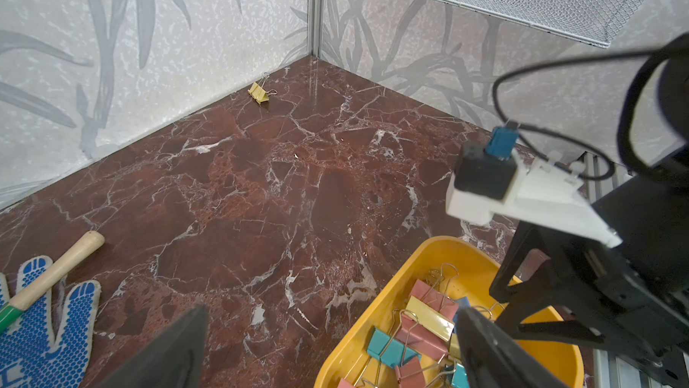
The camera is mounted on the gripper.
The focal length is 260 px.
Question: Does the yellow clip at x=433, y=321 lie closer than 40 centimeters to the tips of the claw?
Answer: Yep

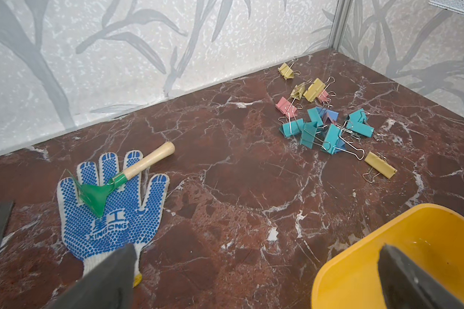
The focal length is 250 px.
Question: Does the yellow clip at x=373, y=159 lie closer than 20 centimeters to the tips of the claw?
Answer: Nope

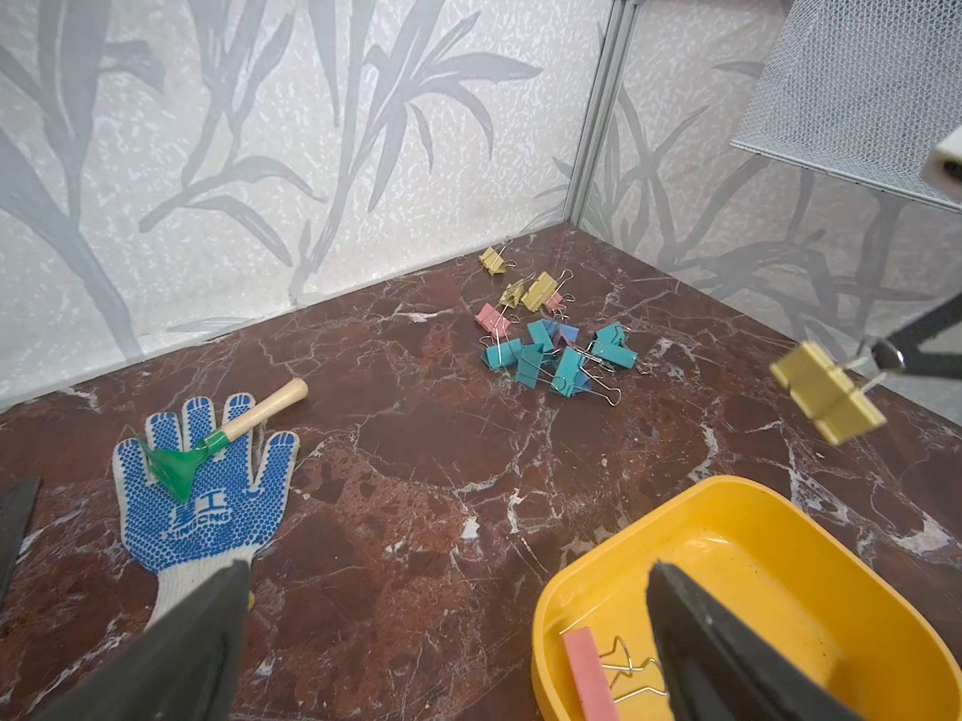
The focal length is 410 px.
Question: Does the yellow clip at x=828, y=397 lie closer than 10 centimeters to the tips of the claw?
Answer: Nope

